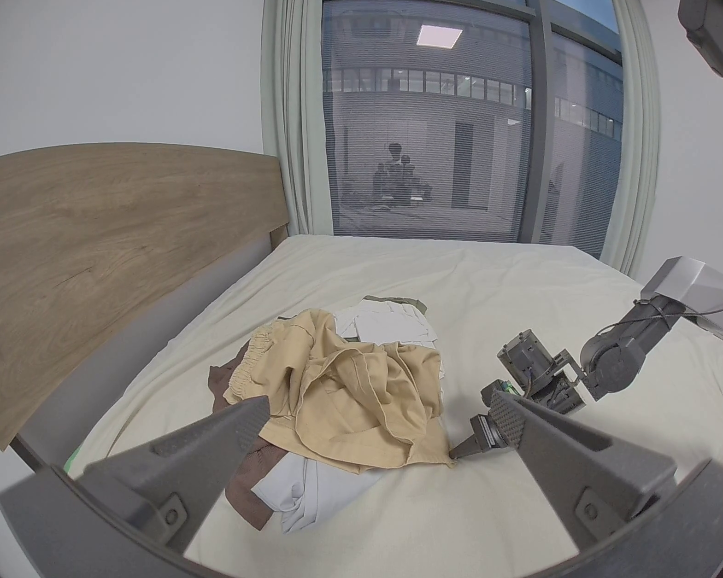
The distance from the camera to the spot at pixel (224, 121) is 0.795 meters.
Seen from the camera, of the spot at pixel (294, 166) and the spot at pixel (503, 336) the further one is the spot at pixel (294, 166).
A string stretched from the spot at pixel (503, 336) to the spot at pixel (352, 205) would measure 1.234 meters.
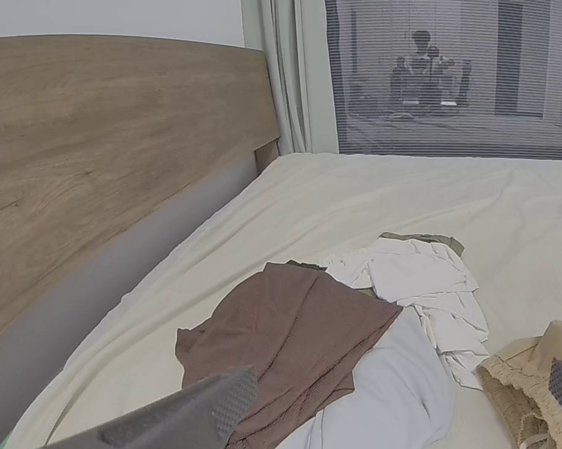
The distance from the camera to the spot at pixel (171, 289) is 0.618 meters.
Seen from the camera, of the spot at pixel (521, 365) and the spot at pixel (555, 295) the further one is the spot at pixel (555, 295).
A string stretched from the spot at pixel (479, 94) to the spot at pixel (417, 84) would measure 0.303 meters.
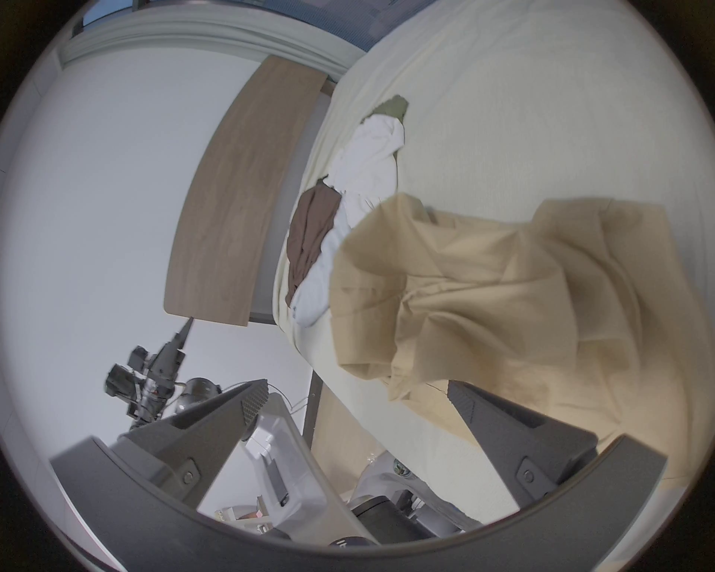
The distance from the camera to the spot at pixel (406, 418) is 0.211 meters.
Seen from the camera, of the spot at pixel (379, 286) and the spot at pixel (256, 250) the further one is the spot at pixel (256, 250).
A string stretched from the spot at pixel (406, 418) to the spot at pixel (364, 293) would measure 0.174 meters.
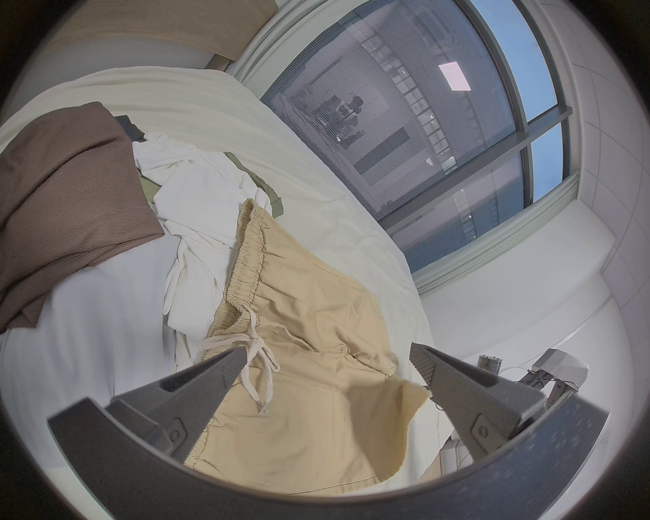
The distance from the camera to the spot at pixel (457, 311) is 1.638 meters.
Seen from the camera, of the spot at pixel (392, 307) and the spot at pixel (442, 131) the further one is the spot at pixel (442, 131).
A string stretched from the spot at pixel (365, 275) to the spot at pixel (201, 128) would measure 0.605 meters.
